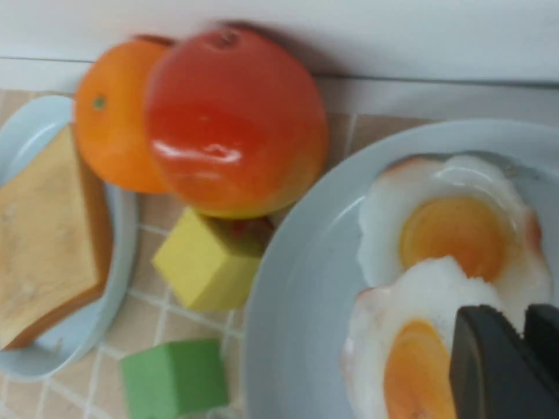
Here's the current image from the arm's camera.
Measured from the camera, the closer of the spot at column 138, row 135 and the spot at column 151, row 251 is the spot at column 138, row 135.
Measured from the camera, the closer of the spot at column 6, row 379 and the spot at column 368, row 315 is the spot at column 368, row 315.
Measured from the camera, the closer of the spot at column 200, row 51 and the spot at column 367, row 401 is the spot at column 367, row 401.
